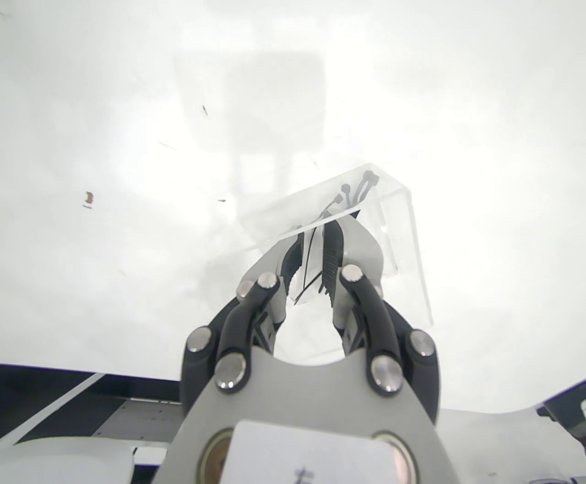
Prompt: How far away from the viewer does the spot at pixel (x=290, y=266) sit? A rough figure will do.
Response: Approximately 0.10 m.

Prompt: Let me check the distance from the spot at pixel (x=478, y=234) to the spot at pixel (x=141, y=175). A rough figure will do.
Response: Just about 0.21 m.

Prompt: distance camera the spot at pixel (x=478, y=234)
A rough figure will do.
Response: Roughly 0.14 m.

